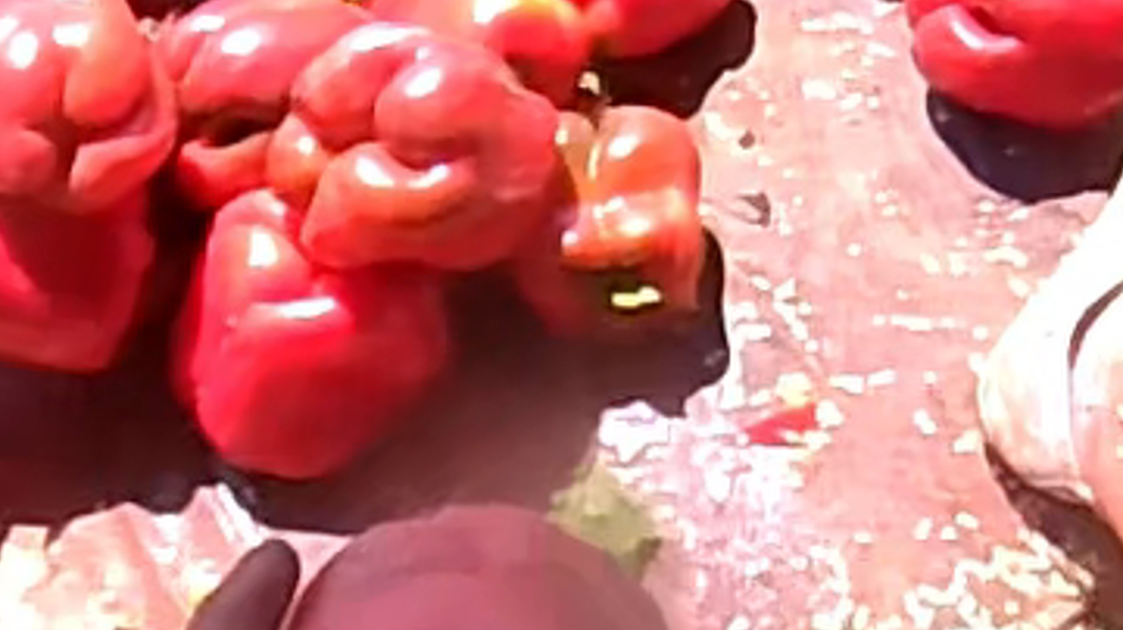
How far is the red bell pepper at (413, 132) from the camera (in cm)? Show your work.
Endpoints: (267, 156), (561, 156)
Real span ≈ 12.1 cm
Apparent span = 561 - 267 = 294 px
Focal length ≈ 1760 px
Depth = focal length · real span / apparent span = 1760 · 12.1 / 294 = 72.4 cm
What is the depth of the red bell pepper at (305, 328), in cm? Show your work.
Endpoints: (201, 246), (442, 374)
Real span ≈ 11.6 cm
Apparent span = √((442 - 201)² + (374 - 246)²) = 273 px
Depth = focal length · real span / apparent span = 1760 · 11.6 / 273 = 74.8 cm
